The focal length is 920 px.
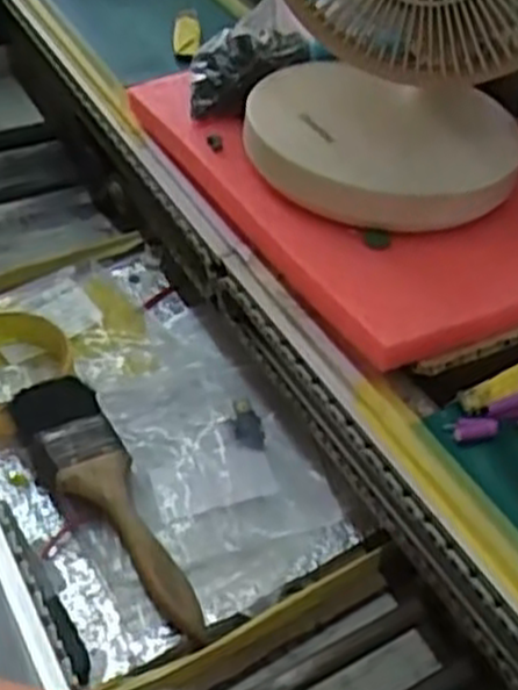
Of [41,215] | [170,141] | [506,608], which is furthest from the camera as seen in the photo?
[41,215]

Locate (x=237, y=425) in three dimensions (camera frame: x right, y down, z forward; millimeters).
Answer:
(-14, 53, 625)

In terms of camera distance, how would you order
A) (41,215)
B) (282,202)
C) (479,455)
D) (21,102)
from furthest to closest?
(21,102) → (41,215) → (282,202) → (479,455)

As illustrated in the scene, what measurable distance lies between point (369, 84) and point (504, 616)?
37.4 cm

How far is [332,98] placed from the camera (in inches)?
24.57

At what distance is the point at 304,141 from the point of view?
59.9 cm

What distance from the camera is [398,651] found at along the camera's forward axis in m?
0.540

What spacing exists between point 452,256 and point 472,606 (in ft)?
0.717

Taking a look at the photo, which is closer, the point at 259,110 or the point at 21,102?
the point at 259,110

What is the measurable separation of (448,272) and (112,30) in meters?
0.509

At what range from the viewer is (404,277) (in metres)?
0.561

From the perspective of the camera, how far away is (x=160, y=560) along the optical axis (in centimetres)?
53.8

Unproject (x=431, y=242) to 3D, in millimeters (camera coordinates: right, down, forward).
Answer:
(112, -67, 589)

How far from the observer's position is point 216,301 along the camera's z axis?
2.130 ft

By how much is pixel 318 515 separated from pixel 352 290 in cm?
14.0

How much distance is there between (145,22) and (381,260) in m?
0.451

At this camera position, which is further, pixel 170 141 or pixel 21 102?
pixel 21 102

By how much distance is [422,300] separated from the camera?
0.537 m

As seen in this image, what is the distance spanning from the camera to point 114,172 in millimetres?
775

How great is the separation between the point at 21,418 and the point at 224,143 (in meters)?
0.234

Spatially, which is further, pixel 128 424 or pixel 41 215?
pixel 41 215

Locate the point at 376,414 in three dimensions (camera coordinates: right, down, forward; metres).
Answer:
(0.068, 0.039, 0.529)

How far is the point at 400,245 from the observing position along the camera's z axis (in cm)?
58.9
